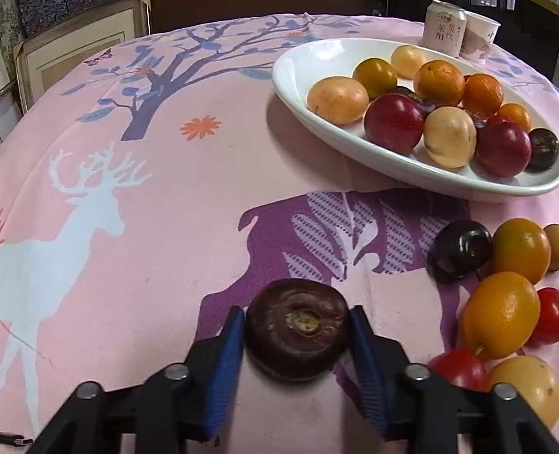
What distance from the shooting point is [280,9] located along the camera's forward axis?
0.901 metres

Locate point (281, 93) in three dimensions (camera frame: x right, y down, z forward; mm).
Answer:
(0, -85, 181)

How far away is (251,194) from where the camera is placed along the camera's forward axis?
177 millimetres

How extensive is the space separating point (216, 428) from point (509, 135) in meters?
0.216

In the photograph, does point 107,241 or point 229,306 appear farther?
point 107,241

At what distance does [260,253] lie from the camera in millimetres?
151

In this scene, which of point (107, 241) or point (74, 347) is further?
point (107, 241)

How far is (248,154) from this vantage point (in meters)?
0.201

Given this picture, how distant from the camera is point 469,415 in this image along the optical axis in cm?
5.9

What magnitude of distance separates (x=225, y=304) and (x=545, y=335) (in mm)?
156

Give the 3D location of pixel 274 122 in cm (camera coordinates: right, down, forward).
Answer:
(-0.4, -8.1, 22.6)

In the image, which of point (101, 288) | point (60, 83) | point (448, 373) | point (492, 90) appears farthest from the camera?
point (60, 83)

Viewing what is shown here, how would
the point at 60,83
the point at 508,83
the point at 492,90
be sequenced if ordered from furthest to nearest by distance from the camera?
the point at 60,83 → the point at 508,83 → the point at 492,90

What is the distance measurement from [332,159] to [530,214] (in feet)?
0.492

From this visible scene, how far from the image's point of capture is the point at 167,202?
17.6cm

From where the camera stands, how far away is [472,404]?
62 millimetres

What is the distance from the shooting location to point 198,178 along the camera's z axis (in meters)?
0.188

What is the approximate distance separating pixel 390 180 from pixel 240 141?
0.106m

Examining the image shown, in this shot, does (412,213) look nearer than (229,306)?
No

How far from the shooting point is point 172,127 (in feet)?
0.755

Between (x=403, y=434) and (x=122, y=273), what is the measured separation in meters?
0.145

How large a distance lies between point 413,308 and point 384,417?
0.075m

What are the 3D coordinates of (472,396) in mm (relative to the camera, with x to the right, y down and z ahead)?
(55, 49, 65)
